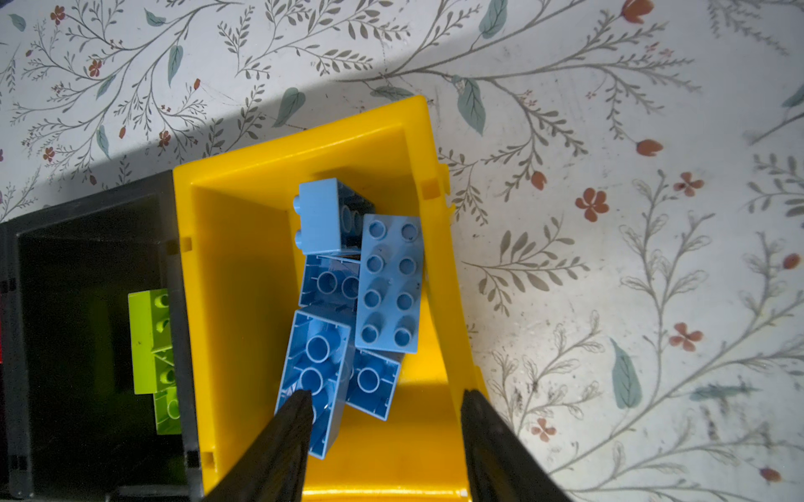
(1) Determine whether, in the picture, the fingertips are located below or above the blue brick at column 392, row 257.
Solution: Below.
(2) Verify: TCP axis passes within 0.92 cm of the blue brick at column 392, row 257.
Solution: No.
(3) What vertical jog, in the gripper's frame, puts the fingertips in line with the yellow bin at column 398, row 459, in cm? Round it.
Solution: 8 cm down.
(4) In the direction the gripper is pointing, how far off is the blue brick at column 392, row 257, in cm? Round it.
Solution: 6 cm.
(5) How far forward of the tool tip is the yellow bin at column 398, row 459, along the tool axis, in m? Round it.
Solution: 0.03 m.
